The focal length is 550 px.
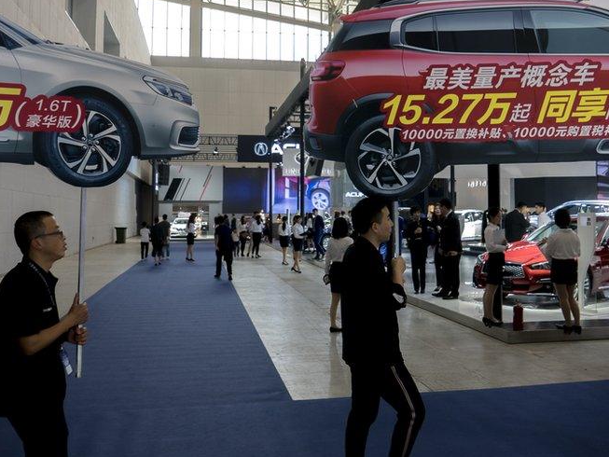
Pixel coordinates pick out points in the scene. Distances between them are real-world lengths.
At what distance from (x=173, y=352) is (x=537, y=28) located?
534cm

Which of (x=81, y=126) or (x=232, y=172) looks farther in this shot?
(x=232, y=172)

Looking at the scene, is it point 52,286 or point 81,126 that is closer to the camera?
point 52,286

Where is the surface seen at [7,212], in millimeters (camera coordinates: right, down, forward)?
(-5826, -320, 11024)

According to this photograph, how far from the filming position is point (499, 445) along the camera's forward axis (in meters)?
3.45

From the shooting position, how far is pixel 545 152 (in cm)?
616

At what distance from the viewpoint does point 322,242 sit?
16896 mm

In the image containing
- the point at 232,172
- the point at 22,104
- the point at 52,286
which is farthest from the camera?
the point at 232,172

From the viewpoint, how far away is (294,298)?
9.85m

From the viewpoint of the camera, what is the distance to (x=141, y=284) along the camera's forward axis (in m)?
11.4

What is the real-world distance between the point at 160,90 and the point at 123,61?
460mm

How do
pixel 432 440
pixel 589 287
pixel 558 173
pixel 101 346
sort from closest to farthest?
pixel 432 440, pixel 101 346, pixel 589 287, pixel 558 173

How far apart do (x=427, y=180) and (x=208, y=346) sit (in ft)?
10.1

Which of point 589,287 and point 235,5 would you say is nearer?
point 589,287

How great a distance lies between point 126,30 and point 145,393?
11289mm

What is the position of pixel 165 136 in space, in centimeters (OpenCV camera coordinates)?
(-142, -94, 569)

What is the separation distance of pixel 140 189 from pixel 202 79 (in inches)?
313

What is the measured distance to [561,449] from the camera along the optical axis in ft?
11.1

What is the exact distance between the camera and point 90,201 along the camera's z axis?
17.3 m

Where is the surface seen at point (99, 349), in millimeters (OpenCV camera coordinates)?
(-2228, 1313, 6063)

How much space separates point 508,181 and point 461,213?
3.27 m

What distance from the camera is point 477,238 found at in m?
18.9

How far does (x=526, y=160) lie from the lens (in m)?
6.14
